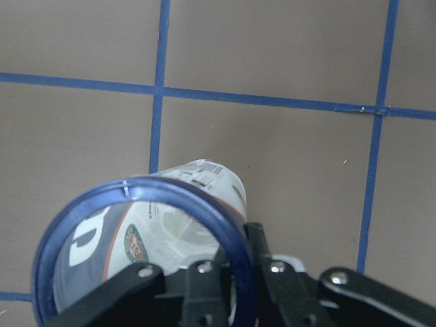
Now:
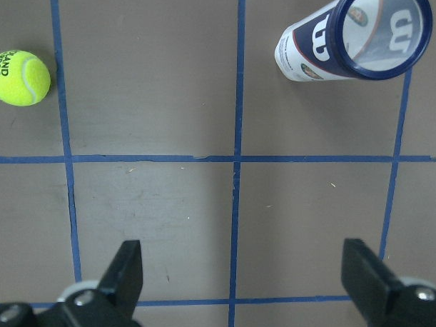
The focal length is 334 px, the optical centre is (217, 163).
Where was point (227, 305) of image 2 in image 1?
out of view
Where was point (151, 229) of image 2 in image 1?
out of view
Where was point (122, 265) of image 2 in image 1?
on the gripper
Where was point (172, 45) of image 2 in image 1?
[67, 162]
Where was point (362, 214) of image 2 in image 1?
out of view
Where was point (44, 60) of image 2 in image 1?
out of view
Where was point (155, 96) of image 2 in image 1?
[42, 220]
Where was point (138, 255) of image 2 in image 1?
on the gripper
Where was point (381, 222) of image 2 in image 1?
out of view
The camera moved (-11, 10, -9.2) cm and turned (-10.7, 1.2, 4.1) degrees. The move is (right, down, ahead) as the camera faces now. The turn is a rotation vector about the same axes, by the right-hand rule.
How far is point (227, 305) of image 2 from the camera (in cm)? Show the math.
In image 1: out of view, so can't triangulate
Depth by eye ≈ 54.2 cm
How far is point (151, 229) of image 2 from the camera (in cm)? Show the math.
In image 1: out of view, so can't triangulate
Depth by eye ≈ 50.2 cm
